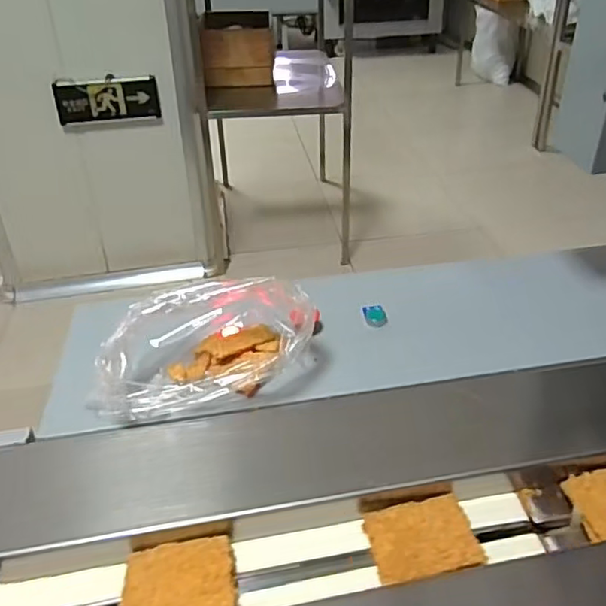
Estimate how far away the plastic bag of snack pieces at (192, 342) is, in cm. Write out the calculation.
Endpoints: (95, 374), (320, 315)
True size ≈ 27.7 cm
Size in the image = sqrt((320 - 95)^2 + (374 - 315)^2) = 233 px
Focal length ≈ 590 px
Depth = focal length * true size / size in the image = 590 * 27.7 / 233 = 70.1 cm
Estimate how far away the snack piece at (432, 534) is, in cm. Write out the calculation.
Endpoints: (370, 552), (471, 527)
True size ≈ 9.4 cm
Size in the image = sqrt((471 - 370)^2 + (552 - 527)^2) = 104 px
Depth = focal length * true size / size in the image = 590 * 9.4 / 104 = 53.3 cm
